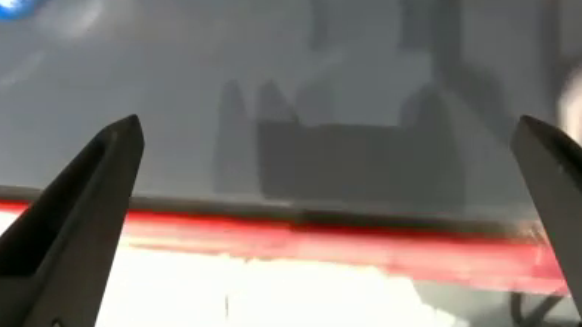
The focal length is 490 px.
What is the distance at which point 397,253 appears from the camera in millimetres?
204

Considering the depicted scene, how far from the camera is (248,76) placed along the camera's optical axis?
218 millimetres

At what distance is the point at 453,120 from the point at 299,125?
0.211 feet

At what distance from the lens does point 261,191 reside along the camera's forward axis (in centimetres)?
20.9

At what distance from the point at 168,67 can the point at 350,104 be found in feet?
0.293

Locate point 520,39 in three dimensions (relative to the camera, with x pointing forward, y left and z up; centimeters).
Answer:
(19.4, -9.4, 5.1)

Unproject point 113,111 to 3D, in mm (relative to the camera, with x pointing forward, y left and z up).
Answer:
(230, 86, 25)

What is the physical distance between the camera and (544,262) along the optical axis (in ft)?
0.617

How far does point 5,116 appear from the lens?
0.245m

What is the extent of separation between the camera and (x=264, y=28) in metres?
0.219

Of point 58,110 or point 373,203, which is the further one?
point 58,110

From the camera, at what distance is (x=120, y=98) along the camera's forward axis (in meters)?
0.231

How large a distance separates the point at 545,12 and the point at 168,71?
6.59 inches

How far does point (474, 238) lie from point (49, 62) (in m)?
0.219

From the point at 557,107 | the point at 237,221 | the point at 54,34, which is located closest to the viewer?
the point at 557,107

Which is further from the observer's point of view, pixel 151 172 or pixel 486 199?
pixel 151 172

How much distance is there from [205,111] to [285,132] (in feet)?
0.129

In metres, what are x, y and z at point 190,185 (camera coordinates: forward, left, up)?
(0.217, 0.046, -0.010)

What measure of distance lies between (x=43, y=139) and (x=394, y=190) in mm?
172

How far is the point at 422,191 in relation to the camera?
0.636 feet

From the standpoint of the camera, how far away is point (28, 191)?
0.236 meters

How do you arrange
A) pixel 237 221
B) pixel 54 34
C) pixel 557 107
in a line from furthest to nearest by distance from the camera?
1. pixel 54 34
2. pixel 237 221
3. pixel 557 107

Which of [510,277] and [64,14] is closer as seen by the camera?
[510,277]
